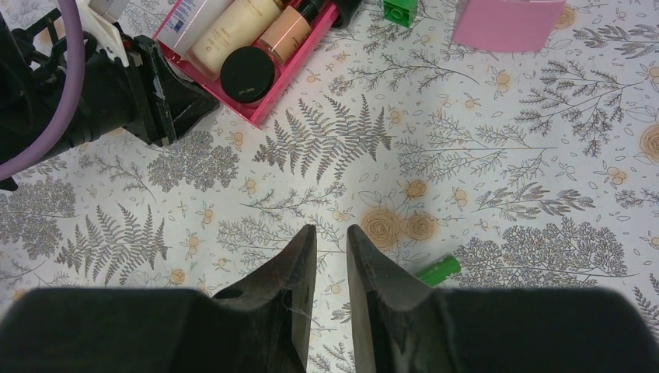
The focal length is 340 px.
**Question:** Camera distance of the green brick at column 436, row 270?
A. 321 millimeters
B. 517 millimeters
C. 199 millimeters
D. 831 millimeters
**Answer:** A

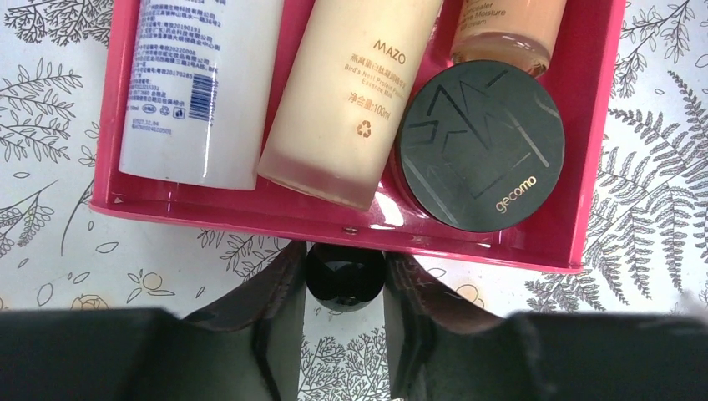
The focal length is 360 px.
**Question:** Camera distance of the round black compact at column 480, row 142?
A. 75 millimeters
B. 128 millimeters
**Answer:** B

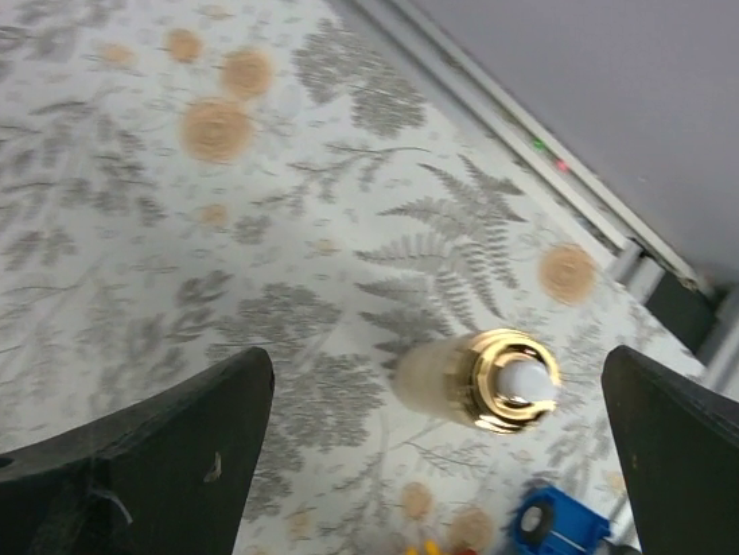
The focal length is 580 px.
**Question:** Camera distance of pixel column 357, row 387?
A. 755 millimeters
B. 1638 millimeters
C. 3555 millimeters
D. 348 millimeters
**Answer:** D

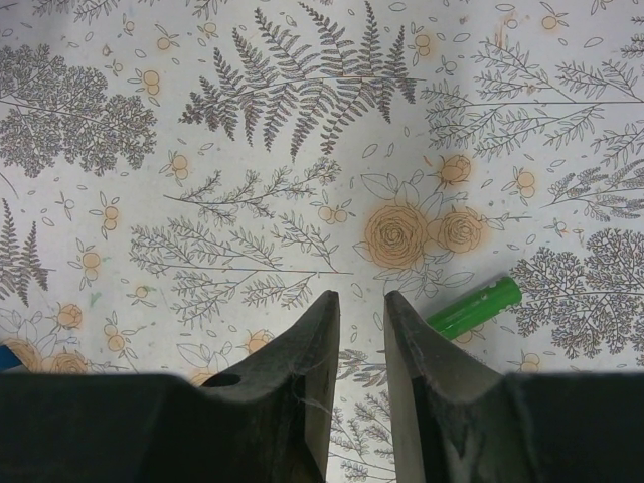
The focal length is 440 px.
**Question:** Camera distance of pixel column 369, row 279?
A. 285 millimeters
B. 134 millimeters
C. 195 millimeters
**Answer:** A

